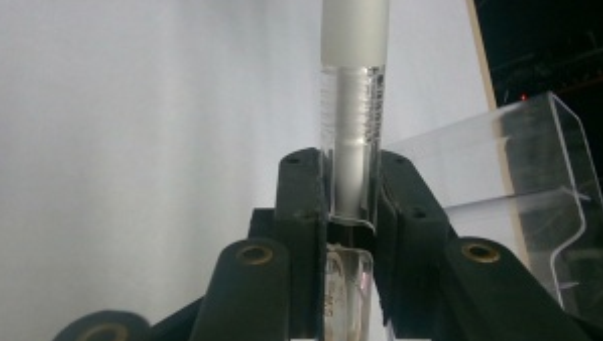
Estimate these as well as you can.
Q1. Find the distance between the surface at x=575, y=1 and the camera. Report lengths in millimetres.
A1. Maybe 1178 millimetres.

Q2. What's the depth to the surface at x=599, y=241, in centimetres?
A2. I'd say 21.8 centimetres.

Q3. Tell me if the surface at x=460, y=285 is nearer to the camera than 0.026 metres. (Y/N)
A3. N.

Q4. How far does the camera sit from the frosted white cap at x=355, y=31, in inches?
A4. 3.1 inches from the camera.

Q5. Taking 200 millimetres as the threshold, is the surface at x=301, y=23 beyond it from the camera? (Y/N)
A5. Y.

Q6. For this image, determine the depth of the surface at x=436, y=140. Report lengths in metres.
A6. Looks like 0.225 metres.

